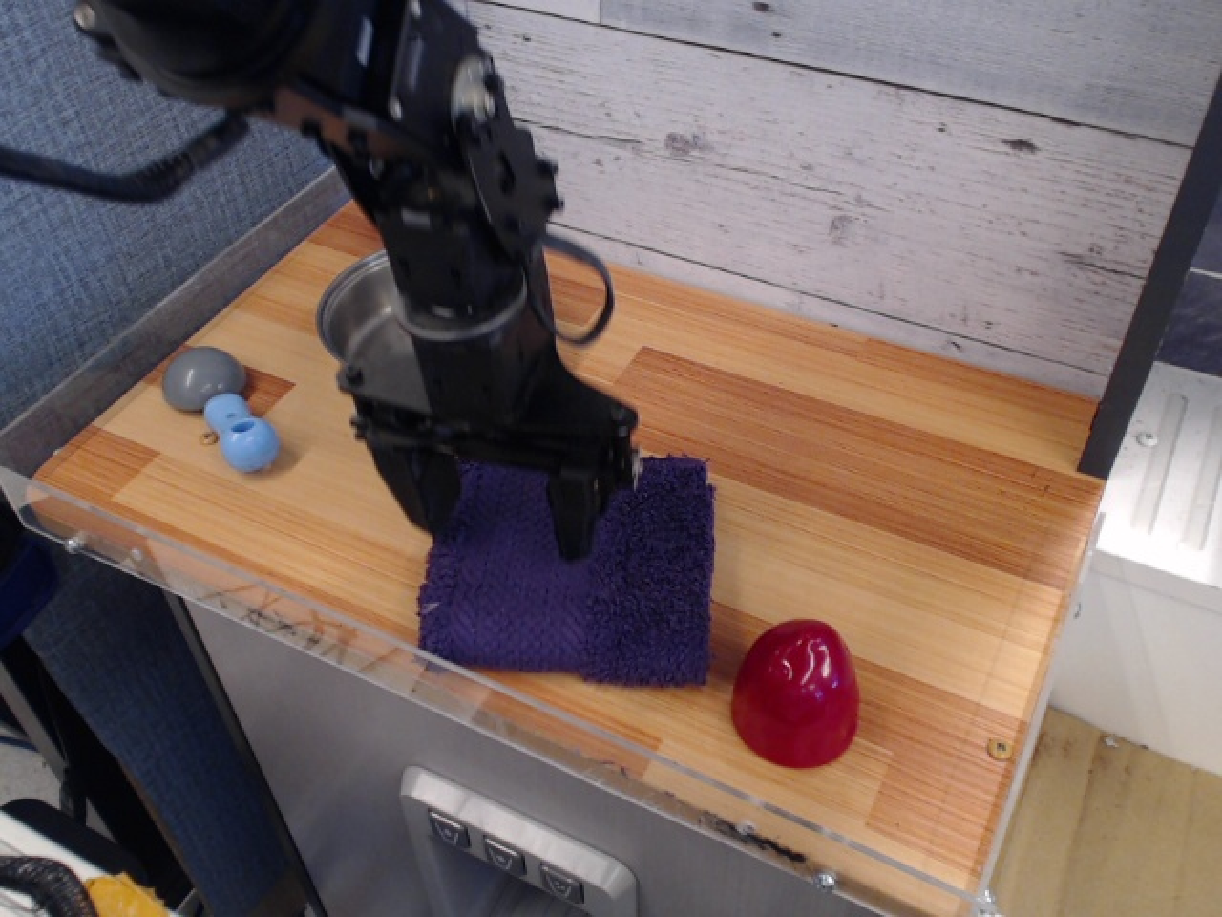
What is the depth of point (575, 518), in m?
0.383
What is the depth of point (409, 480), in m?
0.395
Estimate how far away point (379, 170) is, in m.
0.323
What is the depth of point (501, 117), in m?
0.292
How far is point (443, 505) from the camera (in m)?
0.422
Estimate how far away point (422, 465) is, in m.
0.398
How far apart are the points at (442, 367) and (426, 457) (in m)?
0.058
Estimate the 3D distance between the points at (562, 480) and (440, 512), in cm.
6.9
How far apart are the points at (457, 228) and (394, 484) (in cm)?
12.2
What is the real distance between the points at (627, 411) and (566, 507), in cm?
4.1
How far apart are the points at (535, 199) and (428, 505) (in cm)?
13.0
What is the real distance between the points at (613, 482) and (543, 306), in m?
0.061
